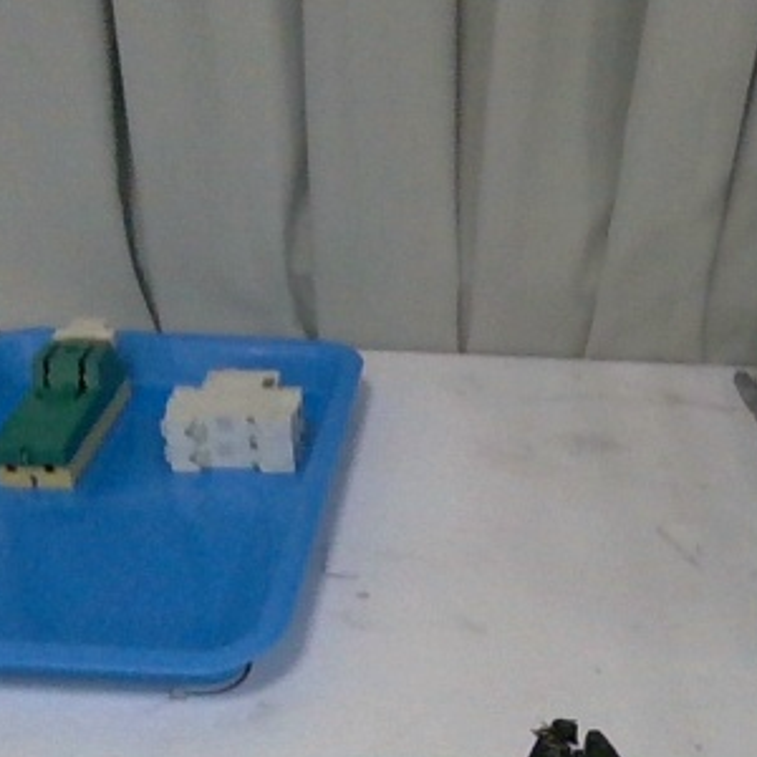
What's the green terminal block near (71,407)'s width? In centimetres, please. 5.2 cm
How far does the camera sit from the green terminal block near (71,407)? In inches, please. 23.7 in
